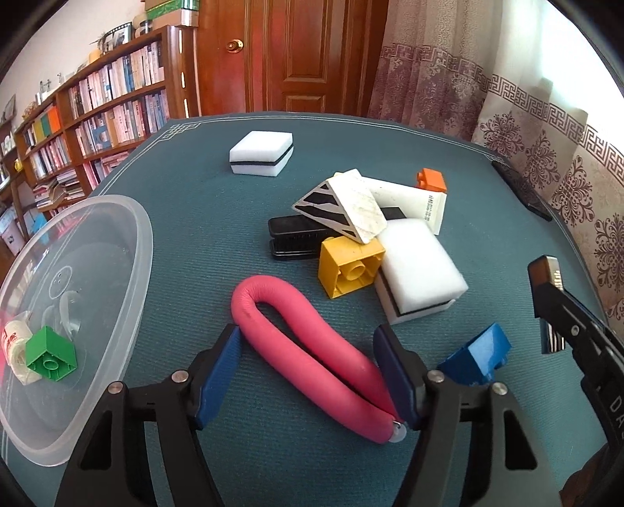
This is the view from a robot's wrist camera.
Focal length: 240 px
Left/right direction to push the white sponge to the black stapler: left.
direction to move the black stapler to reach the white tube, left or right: right
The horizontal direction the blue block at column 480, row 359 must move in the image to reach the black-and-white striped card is left.
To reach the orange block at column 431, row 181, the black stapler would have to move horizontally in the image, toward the right.
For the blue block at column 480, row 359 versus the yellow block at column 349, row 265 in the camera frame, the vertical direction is down.
